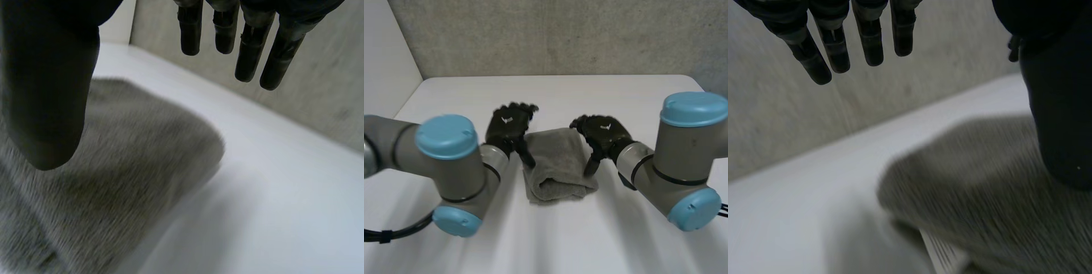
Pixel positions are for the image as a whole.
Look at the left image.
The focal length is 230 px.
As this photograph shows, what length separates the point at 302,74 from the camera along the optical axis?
0.575m

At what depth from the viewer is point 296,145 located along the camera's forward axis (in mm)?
472

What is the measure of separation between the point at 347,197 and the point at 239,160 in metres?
0.169

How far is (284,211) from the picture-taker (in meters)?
0.261

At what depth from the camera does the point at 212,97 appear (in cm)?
60.1

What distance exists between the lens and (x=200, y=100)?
0.560 m

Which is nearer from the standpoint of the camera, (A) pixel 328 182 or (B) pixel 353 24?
(A) pixel 328 182

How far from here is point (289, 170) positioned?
361 millimetres

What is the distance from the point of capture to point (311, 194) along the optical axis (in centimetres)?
31.0

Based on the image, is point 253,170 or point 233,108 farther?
point 233,108

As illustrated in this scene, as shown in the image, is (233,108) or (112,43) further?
(112,43)

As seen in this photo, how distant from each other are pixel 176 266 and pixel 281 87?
571 mm

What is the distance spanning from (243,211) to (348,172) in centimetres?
30.6

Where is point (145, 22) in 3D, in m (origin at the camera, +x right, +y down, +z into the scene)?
(-0.133, -0.428, 0.856)

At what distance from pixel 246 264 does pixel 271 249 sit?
38 mm

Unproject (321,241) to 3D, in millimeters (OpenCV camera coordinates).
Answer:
(148, 111, 233)

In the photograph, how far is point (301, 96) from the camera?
23.14 inches
